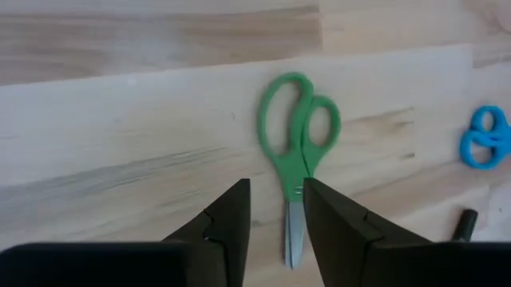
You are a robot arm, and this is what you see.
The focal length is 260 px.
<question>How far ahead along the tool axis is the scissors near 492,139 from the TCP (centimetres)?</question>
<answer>12</answer>
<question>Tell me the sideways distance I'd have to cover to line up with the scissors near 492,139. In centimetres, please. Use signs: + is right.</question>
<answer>+20</answer>
